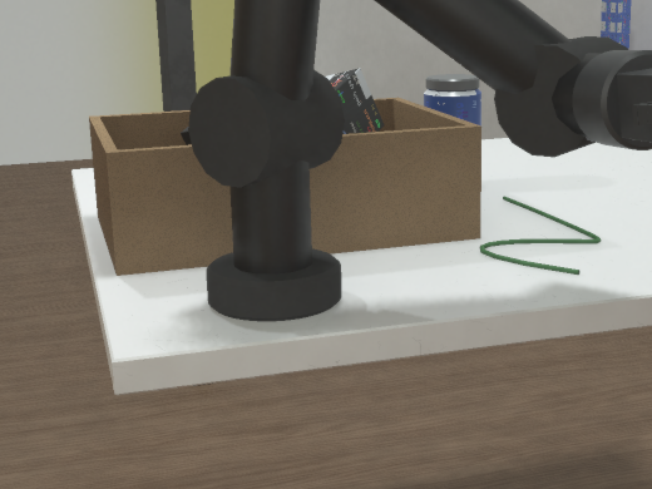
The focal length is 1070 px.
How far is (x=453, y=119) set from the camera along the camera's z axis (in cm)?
114.8

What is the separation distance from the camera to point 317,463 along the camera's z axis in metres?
2.11

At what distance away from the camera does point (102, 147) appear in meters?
1.05

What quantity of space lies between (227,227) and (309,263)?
0.16m

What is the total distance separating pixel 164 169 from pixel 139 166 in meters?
0.02

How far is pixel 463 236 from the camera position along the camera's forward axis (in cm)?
112.3

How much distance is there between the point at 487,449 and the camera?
2.14m

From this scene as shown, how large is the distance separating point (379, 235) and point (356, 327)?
0.798 feet

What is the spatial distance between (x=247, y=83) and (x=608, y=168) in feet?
2.54

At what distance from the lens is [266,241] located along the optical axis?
35.22 inches

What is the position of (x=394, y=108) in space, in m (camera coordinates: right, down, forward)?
(0.085, -0.169, 1.326)

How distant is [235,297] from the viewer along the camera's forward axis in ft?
2.92

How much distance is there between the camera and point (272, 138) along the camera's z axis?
842 millimetres

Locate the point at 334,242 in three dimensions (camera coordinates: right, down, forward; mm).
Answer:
(8, -2, 1086)

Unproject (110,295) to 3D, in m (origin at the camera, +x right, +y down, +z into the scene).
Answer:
(-0.195, 0.046, 0.975)

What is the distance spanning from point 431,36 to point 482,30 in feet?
0.14

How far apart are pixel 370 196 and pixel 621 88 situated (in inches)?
14.80

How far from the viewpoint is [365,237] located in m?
1.09
